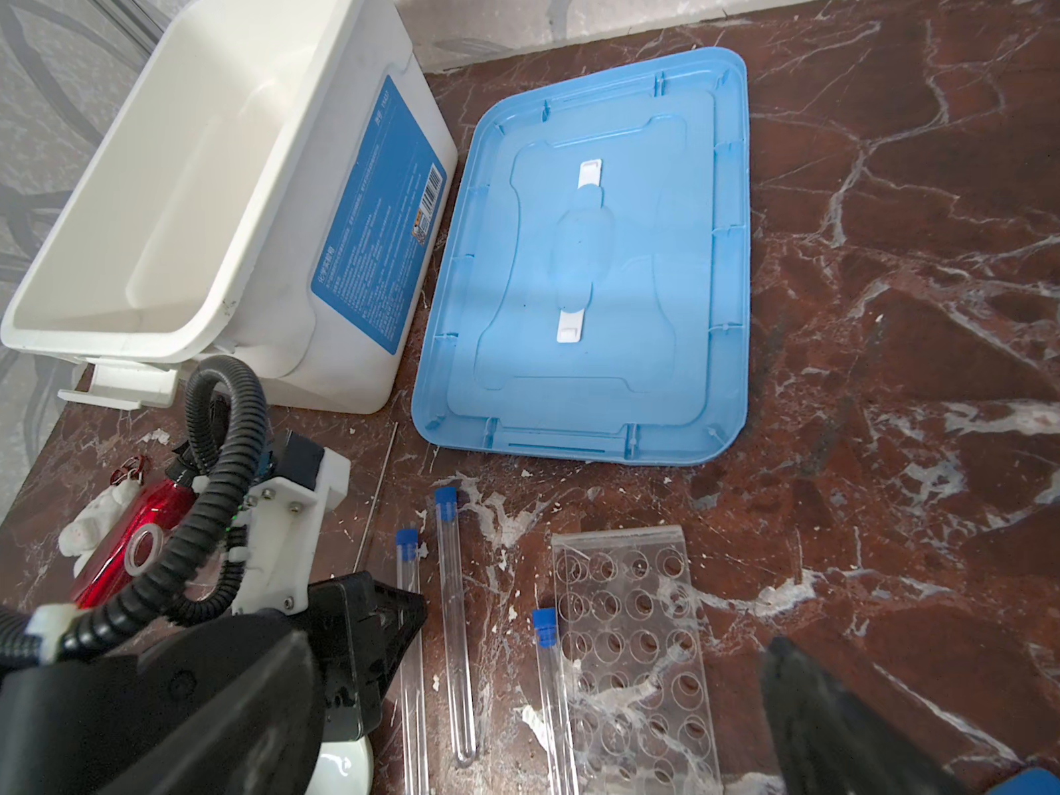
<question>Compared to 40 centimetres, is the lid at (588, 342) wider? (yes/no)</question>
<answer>no</answer>
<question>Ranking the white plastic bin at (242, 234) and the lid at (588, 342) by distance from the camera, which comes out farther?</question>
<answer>I'd go with the lid.</answer>
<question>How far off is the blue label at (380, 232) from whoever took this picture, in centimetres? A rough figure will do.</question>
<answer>It's 36 centimetres away.</answer>
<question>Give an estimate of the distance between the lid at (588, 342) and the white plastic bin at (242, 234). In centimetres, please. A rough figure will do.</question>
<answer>That's roughly 22 centimetres.</answer>
